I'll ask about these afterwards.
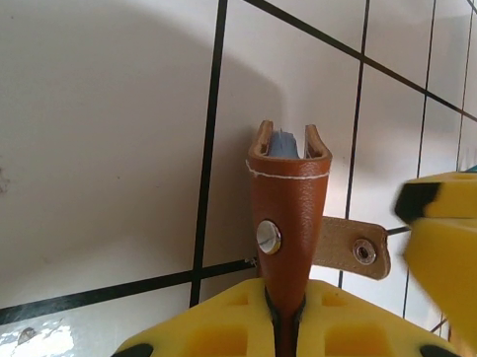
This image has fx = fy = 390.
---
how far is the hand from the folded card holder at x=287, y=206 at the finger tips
2.9 cm
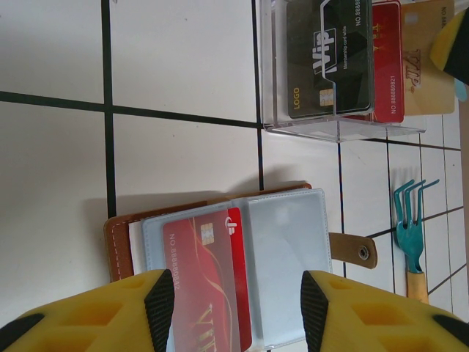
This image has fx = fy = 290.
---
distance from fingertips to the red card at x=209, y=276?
6.3 cm
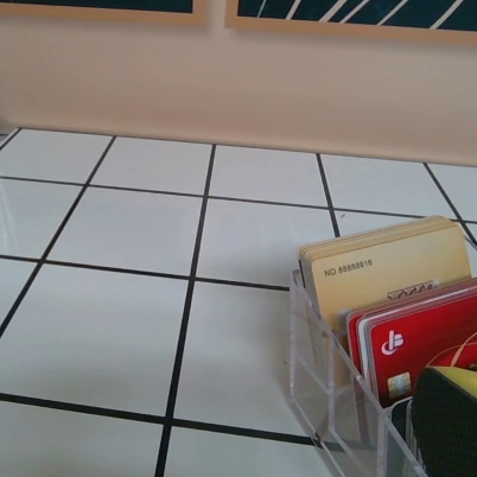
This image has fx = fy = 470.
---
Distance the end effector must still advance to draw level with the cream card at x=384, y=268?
10.7 cm
